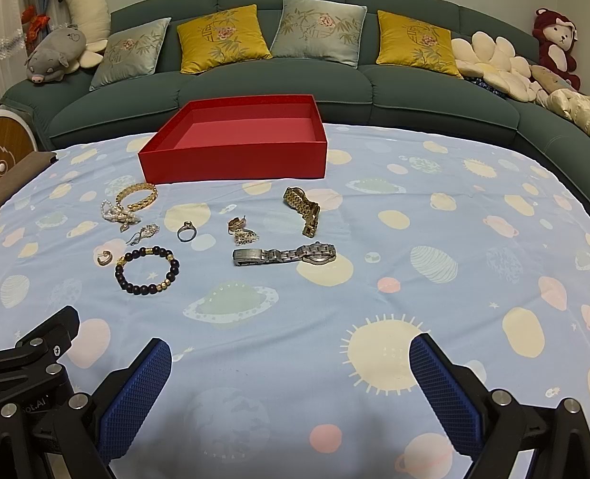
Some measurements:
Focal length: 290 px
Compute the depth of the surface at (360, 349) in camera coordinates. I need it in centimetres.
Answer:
19.1 cm
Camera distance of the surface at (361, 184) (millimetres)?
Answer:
354 mm
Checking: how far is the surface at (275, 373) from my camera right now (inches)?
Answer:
7.0 in
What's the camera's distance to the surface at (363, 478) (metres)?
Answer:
0.123 m
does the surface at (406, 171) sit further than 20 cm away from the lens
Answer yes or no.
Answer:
yes
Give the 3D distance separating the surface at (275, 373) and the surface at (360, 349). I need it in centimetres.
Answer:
6.2 cm
